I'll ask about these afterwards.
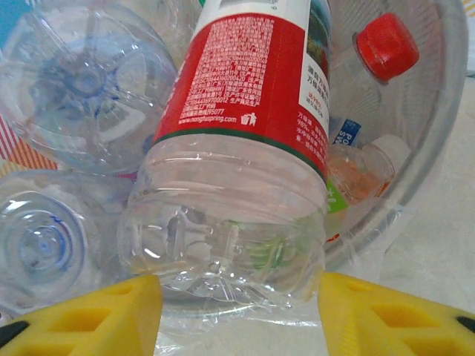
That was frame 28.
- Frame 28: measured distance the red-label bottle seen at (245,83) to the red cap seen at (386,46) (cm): 8.1
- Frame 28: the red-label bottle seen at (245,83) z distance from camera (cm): 10.8
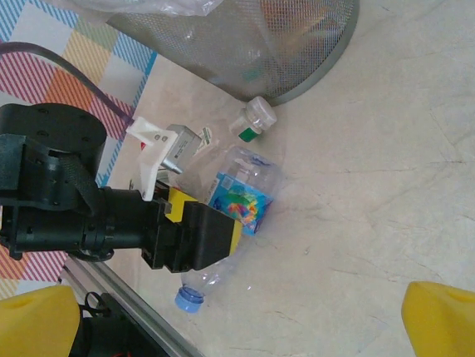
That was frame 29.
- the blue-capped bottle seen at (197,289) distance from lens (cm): 39.8
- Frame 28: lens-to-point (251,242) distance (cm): 9.7
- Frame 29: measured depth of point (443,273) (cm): 25.6
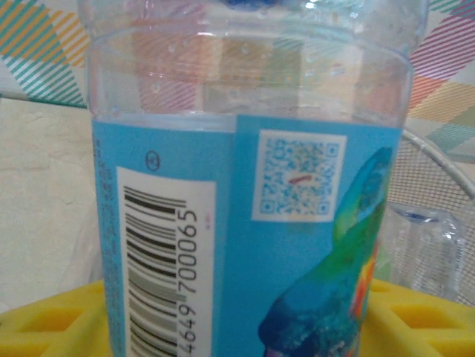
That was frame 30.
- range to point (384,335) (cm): 6.3
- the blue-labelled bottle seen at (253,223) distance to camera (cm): 4.9
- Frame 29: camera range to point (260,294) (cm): 36.3
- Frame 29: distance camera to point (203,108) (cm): 54.4
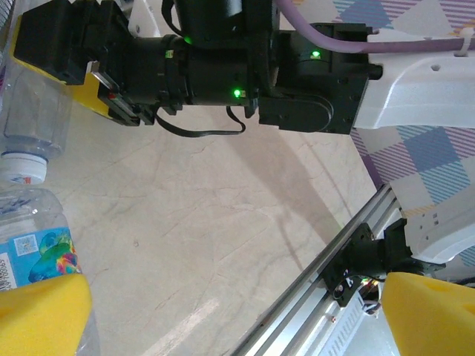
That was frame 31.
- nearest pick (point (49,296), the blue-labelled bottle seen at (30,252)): point (49,296)
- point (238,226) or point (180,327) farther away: point (238,226)
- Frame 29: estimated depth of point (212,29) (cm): 30.9
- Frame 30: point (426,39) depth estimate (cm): 35.2
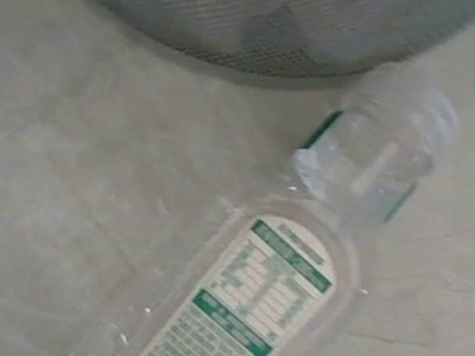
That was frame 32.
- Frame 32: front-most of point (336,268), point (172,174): point (336,268)
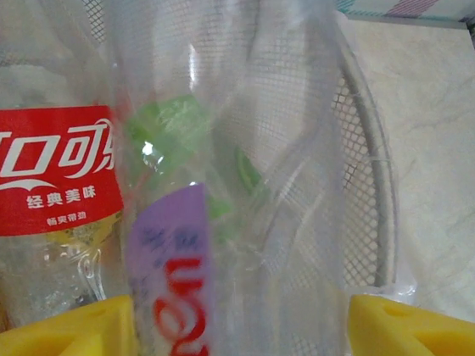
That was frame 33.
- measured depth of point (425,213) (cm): 51.5
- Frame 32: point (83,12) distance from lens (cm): 25.5
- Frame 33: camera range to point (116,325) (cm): 7.6
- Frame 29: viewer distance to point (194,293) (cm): 39.3
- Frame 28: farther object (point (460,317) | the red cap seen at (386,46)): red cap seen at (386,46)
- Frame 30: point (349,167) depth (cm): 5.1
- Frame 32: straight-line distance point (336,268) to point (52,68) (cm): 13.1
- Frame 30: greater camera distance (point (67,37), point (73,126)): point (73,126)
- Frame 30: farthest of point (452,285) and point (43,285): point (43,285)
